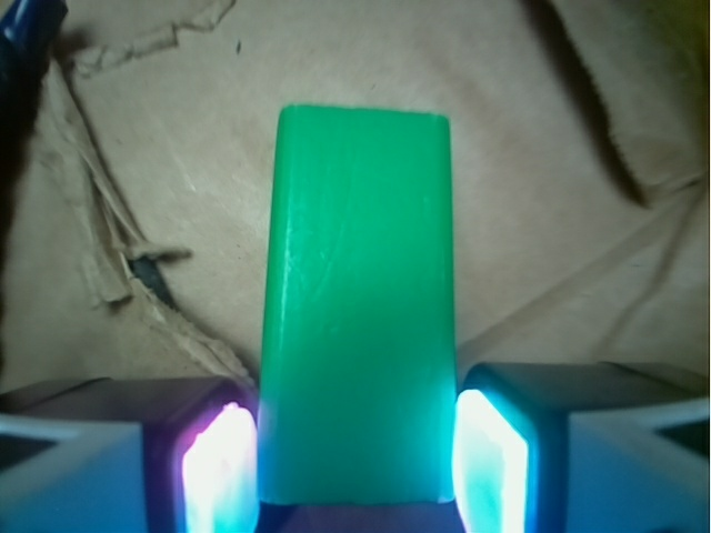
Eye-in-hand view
0.038 m: is pixel (144, 142) farther than that from the camera?
A) Yes
B) No
A
0.1 m: is pixel (117, 358) farther than that from the camera?
A) Yes
B) No
B
0.03 m: is pixel (521, 167) farther than that from the camera?
A) No
B) Yes
B
0.048 m: is pixel (66, 20) farther than that from the camera?
A) No
B) Yes
B
0.03 m: is pixel (307, 247) farther than that from the camera?
A) Yes
B) No
A
